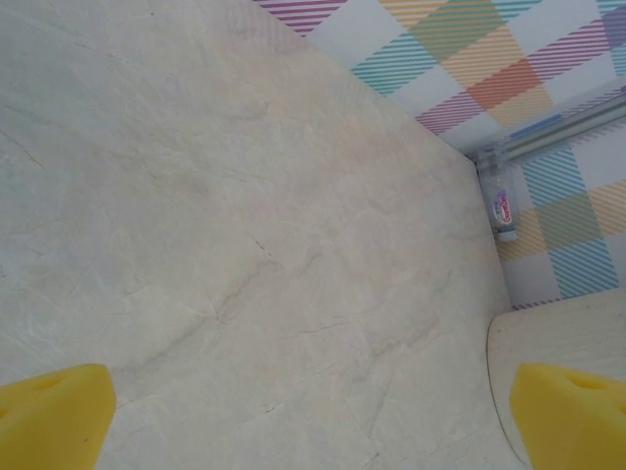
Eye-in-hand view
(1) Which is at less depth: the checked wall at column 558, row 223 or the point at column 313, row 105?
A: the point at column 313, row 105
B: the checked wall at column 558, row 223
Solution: A: the point at column 313, row 105
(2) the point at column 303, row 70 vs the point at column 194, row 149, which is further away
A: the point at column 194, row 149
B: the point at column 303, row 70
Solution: B: the point at column 303, row 70
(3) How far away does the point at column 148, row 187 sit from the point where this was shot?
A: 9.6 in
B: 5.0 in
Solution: A: 9.6 in
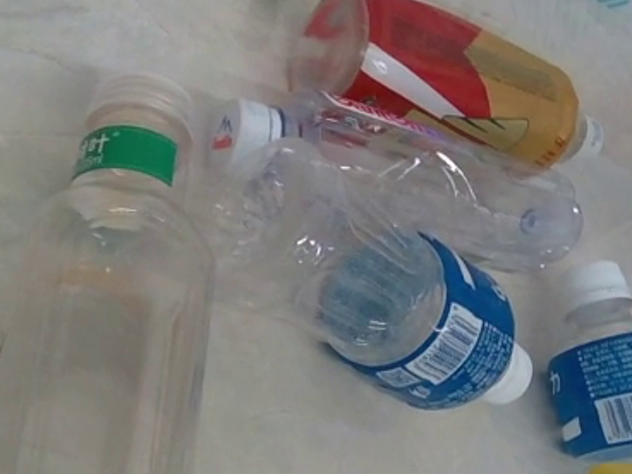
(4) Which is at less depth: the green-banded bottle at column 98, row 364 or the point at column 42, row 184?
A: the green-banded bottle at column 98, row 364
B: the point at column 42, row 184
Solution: A: the green-banded bottle at column 98, row 364
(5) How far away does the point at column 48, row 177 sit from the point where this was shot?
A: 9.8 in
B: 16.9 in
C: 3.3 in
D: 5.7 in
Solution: A: 9.8 in
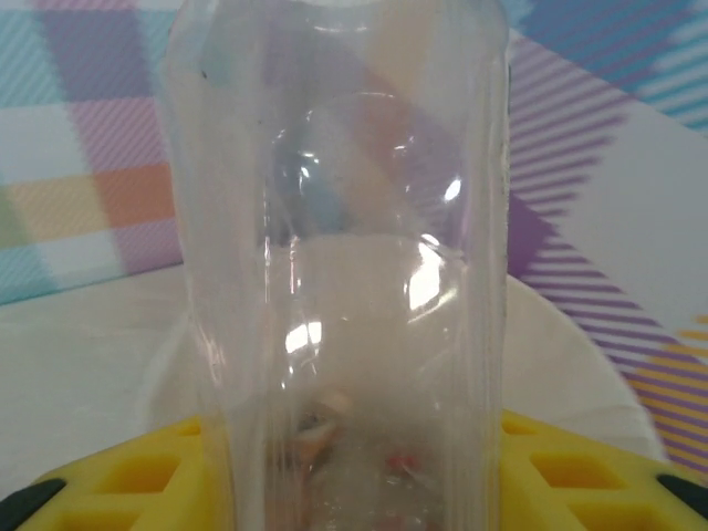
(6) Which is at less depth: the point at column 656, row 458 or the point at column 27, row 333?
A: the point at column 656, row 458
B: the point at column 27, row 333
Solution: A: the point at column 656, row 458
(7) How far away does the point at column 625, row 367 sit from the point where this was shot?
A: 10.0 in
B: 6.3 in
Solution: A: 10.0 in
